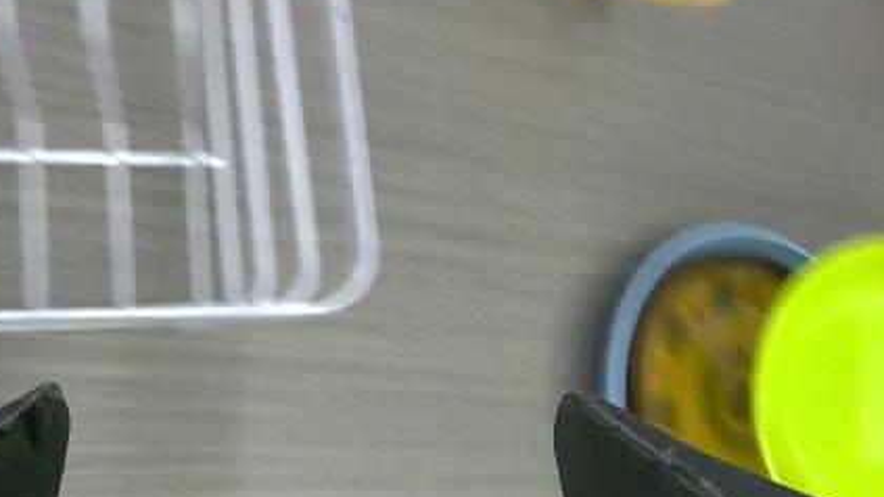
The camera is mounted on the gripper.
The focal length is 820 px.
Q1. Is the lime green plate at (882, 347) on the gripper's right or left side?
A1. Right

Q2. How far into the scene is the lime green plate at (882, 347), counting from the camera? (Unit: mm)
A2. 366 mm

